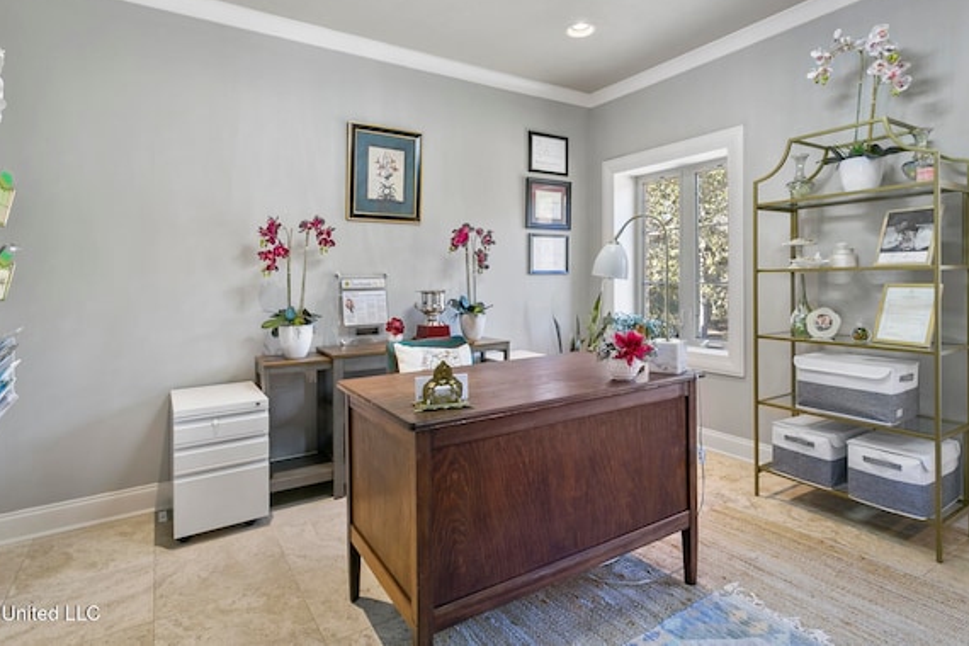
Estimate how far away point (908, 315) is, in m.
2.42
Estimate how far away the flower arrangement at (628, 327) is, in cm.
199.5
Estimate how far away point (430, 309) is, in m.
3.48
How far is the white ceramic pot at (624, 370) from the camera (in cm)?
197.3
